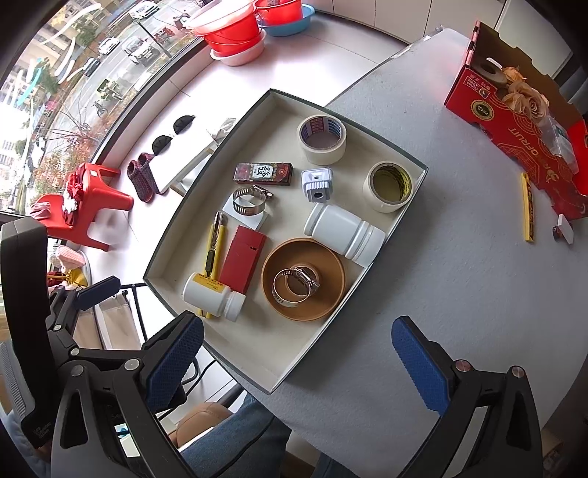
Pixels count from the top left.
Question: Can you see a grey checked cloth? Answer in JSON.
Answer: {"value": false}

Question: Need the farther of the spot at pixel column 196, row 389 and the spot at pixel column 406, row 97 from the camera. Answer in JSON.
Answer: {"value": "spot at pixel column 196, row 389"}

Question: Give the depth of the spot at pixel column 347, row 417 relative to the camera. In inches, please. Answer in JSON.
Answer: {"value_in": 8.6}

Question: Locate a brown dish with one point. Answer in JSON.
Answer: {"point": [332, 270]}

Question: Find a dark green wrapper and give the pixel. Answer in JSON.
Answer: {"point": null}

